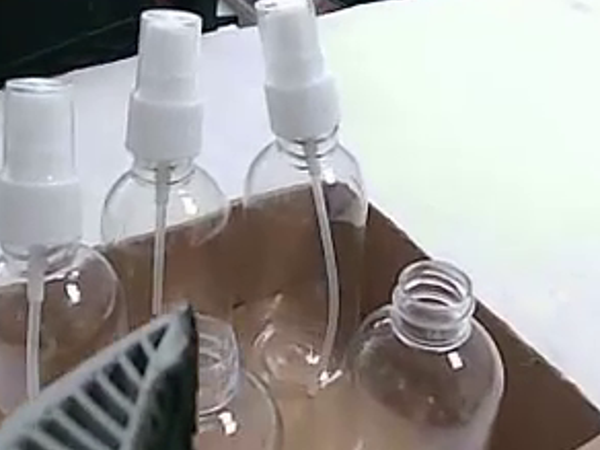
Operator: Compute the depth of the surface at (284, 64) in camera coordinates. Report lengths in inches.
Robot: ~10.7 inches
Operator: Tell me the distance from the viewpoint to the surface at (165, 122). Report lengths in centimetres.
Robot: ~26.5 centimetres
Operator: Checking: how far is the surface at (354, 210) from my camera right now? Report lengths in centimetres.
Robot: ~31.0 centimetres
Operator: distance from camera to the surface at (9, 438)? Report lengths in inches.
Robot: ~3.7 inches
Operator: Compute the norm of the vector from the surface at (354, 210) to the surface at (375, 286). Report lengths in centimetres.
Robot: ~6.2 centimetres
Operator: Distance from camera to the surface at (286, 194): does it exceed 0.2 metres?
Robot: Yes
